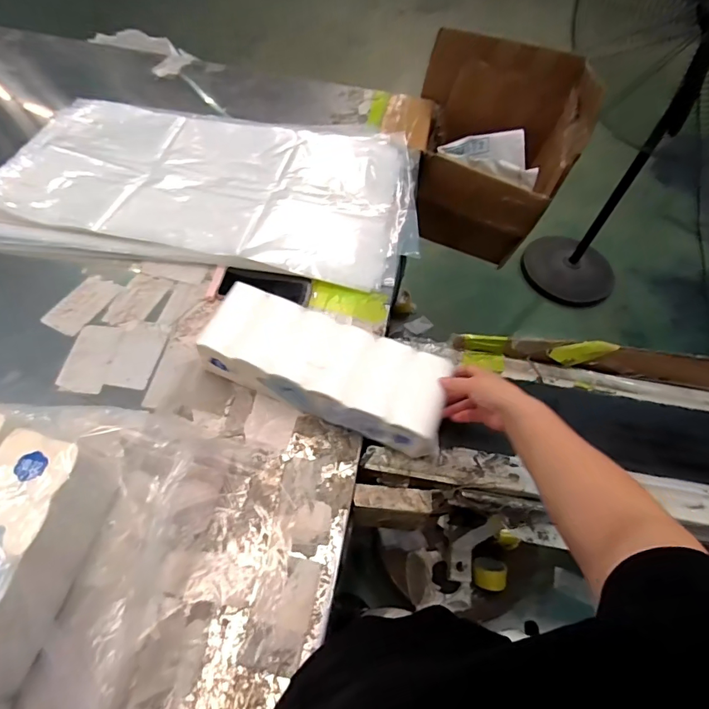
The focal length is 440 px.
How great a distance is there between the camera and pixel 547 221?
6.446ft

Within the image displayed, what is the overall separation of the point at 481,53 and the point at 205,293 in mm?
910

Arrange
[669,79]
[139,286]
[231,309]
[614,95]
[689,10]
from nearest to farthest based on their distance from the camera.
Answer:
[231,309] → [139,286] → [689,10] → [669,79] → [614,95]

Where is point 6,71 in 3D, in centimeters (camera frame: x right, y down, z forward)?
(-86.7, -70.6, 109.1)

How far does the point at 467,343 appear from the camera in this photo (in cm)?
74.9

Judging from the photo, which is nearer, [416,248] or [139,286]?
[139,286]

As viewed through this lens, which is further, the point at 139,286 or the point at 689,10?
the point at 689,10

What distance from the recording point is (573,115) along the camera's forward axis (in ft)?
3.481

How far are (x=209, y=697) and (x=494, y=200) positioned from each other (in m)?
1.135

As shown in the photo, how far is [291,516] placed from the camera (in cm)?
60.7

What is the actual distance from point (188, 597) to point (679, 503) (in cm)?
69.4

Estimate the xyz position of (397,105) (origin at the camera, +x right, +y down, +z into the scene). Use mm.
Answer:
(113, -653, 1149)

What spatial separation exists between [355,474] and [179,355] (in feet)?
1.161

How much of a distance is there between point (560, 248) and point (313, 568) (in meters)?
1.751

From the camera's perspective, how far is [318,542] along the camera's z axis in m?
0.592

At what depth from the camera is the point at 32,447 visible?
51.4 centimetres

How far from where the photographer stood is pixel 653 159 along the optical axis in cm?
195.2

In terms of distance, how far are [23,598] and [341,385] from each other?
0.418 meters

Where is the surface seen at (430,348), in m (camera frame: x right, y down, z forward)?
(0.131, -0.010, 0.757)

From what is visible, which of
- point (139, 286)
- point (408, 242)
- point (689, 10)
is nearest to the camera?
point (139, 286)

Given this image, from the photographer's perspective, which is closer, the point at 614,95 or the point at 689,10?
the point at 689,10

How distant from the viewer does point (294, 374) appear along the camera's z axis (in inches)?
24.85

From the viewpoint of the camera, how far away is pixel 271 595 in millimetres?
554
